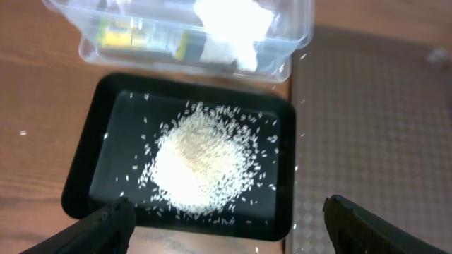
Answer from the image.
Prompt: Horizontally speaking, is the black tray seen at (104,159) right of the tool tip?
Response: Nope.

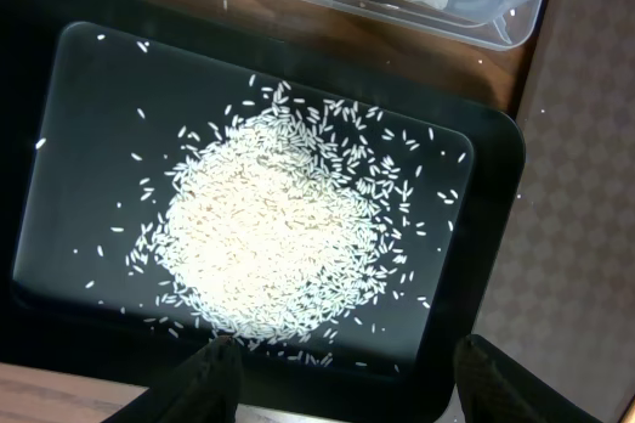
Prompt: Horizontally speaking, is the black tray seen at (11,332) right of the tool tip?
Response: Nope.

